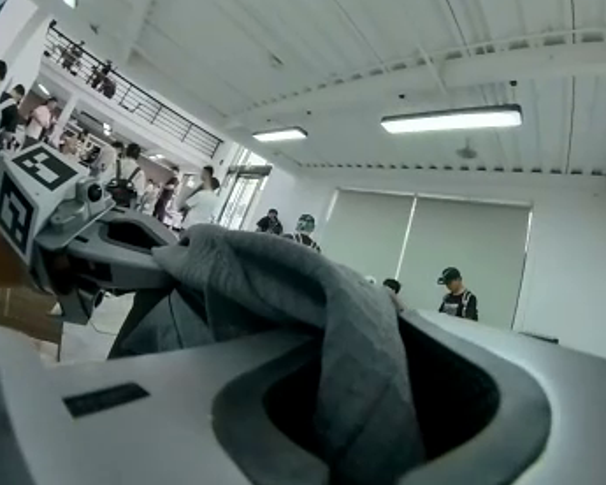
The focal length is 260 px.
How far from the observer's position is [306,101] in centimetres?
253.7

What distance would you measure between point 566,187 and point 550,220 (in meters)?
0.421

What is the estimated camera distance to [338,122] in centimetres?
293.4

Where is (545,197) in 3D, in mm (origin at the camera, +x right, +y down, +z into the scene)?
(2544, -380, 2042)

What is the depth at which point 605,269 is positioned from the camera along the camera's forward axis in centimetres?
150.2

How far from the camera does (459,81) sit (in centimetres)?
127.6

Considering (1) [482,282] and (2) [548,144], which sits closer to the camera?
(2) [548,144]

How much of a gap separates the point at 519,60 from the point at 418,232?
2643mm

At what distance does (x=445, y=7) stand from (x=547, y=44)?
0.653 metres

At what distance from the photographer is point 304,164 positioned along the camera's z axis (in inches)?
199.45

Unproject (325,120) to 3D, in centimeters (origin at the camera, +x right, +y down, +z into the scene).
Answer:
(21.9, -145.8, 301.8)

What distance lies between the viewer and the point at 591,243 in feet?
5.374

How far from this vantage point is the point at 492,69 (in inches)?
42.70

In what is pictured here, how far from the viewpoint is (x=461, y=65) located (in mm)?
1248

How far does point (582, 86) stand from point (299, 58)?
2.258 meters

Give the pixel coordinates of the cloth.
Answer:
(297, 304)

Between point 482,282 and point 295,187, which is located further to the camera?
point 295,187
